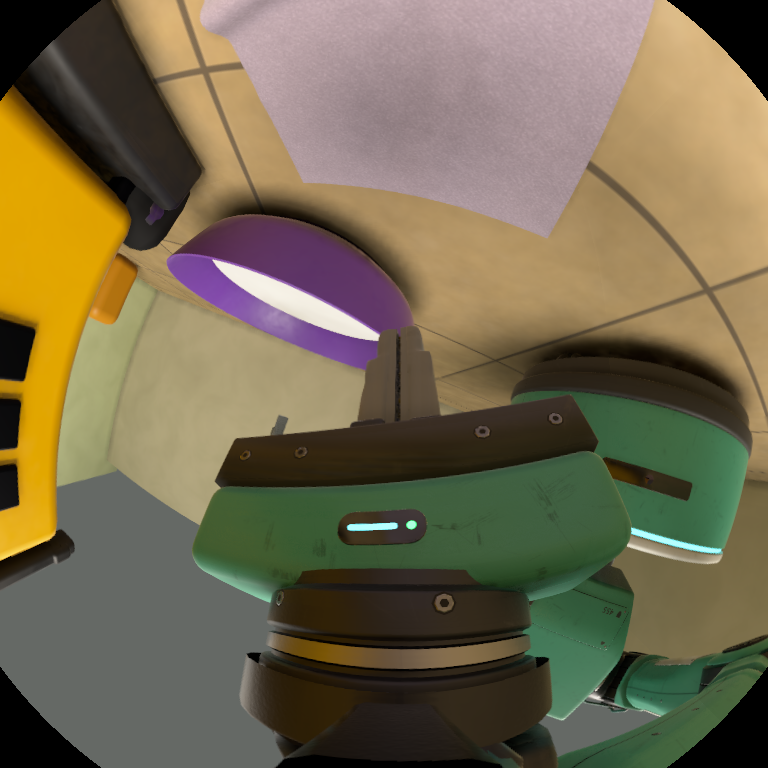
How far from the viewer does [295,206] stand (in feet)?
1.089

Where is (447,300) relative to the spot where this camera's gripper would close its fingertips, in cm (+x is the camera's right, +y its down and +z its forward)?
(9.7, -11.8, 30.1)

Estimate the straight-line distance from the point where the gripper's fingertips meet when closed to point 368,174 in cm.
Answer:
20.5

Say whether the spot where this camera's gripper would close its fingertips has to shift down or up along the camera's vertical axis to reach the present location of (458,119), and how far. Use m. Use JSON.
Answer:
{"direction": "up", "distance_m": 0.171}

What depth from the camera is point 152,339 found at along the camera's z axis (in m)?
1.743

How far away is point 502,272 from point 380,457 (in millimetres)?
332

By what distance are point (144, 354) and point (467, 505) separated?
8.418 feet

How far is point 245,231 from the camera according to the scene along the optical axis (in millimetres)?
280

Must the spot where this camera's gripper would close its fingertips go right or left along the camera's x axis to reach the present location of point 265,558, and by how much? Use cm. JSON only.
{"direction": "left", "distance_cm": 3.7}

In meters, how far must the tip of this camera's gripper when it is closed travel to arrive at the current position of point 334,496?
0.113

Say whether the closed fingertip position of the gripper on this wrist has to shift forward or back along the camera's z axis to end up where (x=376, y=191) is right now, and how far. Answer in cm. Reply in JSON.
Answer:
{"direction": "forward", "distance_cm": 10.0}

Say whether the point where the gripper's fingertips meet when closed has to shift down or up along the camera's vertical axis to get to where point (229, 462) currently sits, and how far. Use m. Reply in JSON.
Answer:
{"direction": "down", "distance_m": 0.049}

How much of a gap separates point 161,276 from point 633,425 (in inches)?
73.33

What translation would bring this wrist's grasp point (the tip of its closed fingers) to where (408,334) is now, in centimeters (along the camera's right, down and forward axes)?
(0.2, -0.2, -1.6)

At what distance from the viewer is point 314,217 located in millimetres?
349

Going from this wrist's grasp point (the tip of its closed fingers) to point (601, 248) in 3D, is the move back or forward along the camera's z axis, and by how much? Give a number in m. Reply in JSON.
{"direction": "forward", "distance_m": 0.036}

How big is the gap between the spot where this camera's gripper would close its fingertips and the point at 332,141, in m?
0.218

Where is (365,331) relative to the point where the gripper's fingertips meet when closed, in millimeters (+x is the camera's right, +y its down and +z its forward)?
(-48, -84, 421)

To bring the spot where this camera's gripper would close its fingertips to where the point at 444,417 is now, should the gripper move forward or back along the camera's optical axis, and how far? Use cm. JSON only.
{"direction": "back", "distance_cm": 8.5}

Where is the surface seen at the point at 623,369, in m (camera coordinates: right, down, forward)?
(0.325, -0.020, 0.295)
